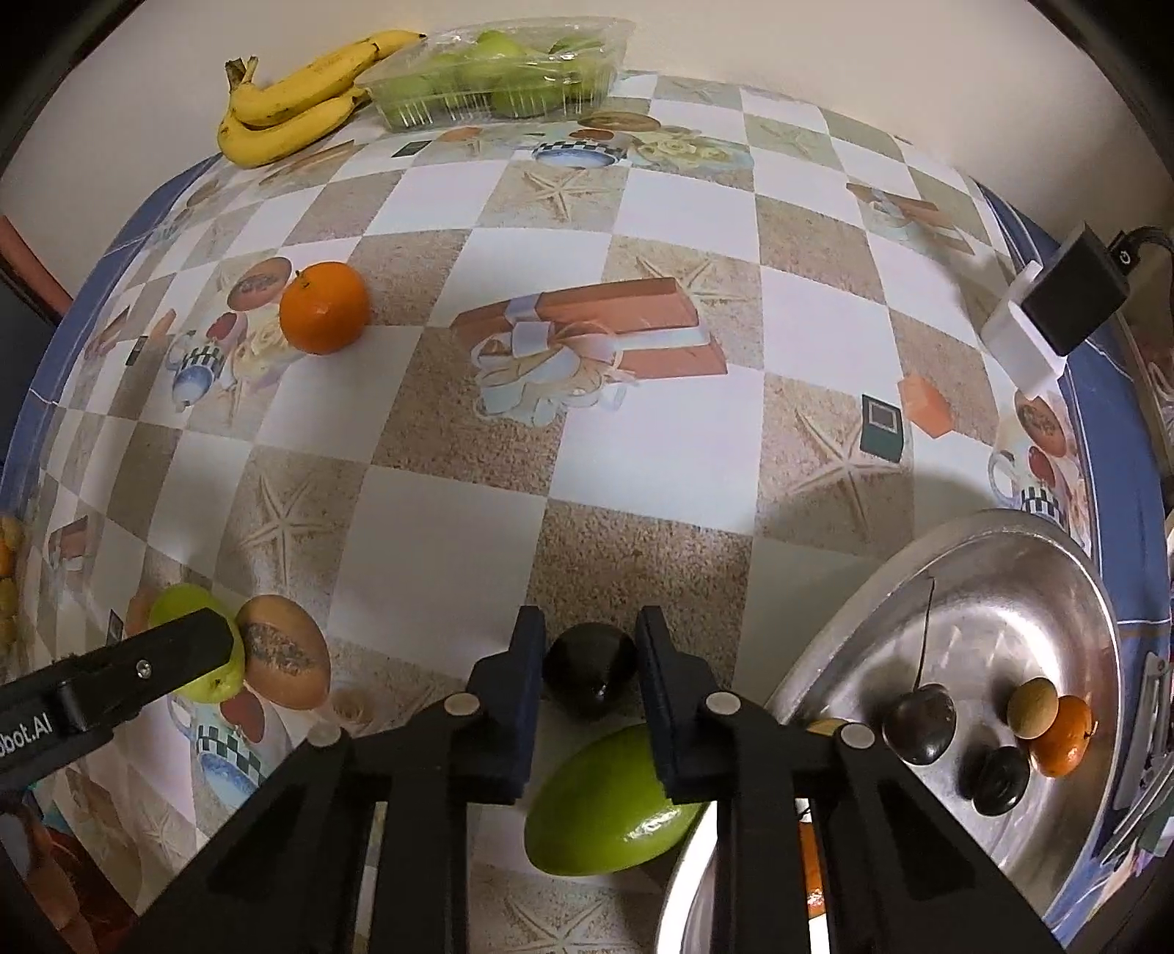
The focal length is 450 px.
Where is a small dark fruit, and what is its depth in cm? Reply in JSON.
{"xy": [591, 672], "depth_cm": 10.7}
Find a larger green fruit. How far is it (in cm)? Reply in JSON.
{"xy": [610, 804], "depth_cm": 8.7}
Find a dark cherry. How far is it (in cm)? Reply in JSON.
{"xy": [918, 723], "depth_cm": 9.9}
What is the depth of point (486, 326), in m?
0.163
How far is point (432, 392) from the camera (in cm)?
15.6
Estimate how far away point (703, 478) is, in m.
0.142
